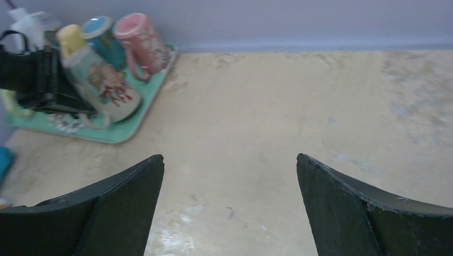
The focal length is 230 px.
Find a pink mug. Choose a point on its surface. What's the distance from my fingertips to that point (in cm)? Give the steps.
Where the fingertips would meet: pixel (227, 172), depth ≈ 14.8 cm
Pink mug: pixel (135, 33), depth ≈ 49.4 cm
Ahead = object depth - fingertip depth = 49.4 - 14.8 = 34.6 cm
Right of the fingertips ≈ -20.2 cm
Down from the fingertips ≈ -23.6 cm
Total distance = √(ahead² + right² + down²) = √(34.6² + (-20.2)² + (-23.6)²) = 46.5 cm
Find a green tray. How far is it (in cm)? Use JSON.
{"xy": [120, 130], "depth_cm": 51.3}
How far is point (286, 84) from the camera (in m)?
0.475
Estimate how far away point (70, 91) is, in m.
0.412
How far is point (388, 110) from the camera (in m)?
0.392
